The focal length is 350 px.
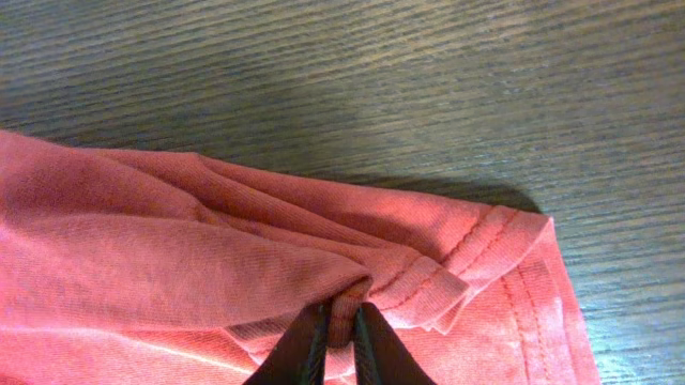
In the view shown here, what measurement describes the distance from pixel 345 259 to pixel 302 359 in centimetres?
3.6

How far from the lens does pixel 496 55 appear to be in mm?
109

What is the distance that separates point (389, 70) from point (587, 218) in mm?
80

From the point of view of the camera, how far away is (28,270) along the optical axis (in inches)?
4.22

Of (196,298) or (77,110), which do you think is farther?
(77,110)

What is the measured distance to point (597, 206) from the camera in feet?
0.362

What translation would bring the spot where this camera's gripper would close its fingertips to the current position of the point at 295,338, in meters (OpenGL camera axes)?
(-0.009, 0.005, 0.025)

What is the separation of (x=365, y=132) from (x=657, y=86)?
0.299 ft

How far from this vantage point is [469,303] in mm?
104

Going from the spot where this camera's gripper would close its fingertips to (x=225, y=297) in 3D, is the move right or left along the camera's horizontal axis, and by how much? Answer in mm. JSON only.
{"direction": "left", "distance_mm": 32}

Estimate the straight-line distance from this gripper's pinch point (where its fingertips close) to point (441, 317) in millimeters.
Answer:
31

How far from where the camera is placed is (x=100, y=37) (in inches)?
4.68

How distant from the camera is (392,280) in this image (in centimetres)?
9.7

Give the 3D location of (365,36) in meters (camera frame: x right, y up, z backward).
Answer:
(0.008, 0.050, -0.112)

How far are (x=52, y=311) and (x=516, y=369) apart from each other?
0.148 m

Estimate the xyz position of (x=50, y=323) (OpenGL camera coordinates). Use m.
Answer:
(-0.093, -0.043, -0.111)

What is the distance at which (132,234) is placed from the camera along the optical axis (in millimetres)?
99

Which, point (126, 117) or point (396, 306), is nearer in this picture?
point (396, 306)

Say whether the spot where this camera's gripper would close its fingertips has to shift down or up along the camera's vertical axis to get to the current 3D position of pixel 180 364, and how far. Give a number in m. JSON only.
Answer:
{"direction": "down", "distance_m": 0.025}

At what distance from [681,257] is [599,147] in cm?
4.4

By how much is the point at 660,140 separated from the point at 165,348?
0.170 metres

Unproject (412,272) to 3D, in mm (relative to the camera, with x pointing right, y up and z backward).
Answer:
(20, -23, -97)

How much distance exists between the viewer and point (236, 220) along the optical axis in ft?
0.350

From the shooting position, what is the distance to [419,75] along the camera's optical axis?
11.2cm
